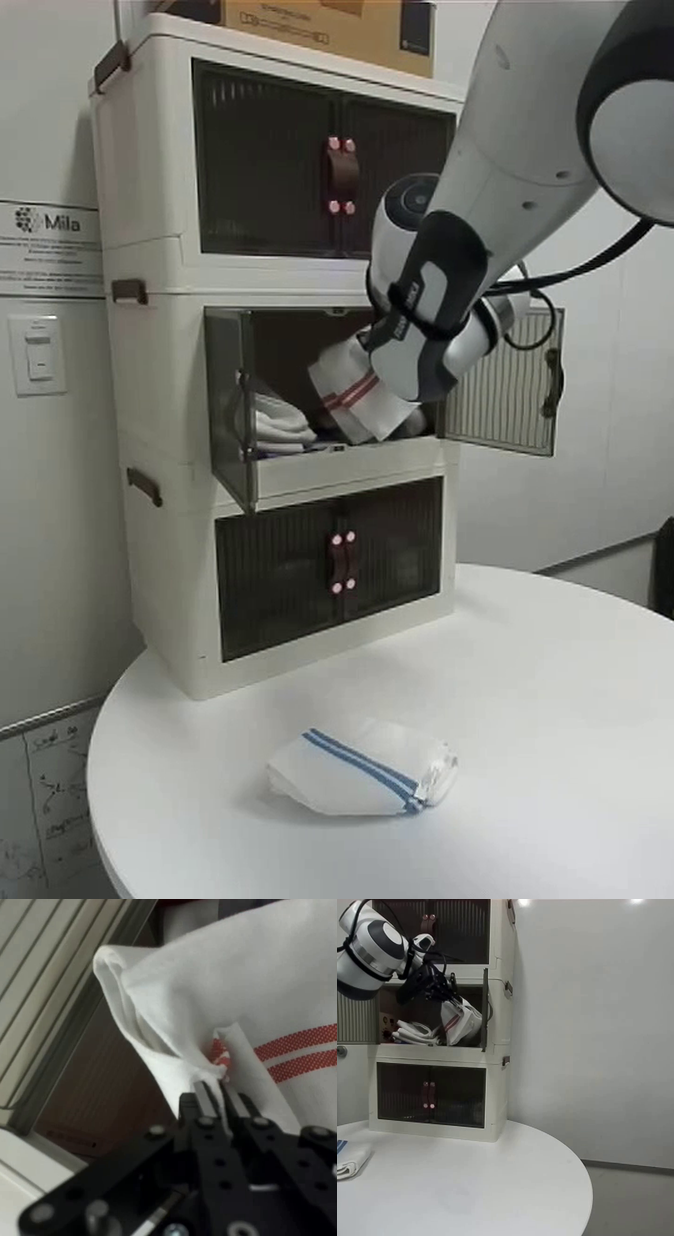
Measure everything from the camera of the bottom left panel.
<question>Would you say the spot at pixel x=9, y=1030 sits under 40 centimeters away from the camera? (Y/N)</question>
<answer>Y</answer>
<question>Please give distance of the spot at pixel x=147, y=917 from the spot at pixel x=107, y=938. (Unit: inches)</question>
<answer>Somewhere around 1.4 inches.</answer>
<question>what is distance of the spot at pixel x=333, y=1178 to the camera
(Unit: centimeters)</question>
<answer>It's about 9.5 centimeters away.</answer>
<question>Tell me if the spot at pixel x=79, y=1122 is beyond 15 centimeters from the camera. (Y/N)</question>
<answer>Y</answer>
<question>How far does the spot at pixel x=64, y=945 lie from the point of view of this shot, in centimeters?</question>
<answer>Maybe 17.8 centimeters.</answer>
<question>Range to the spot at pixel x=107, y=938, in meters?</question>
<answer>Maybe 0.201 meters.</answer>
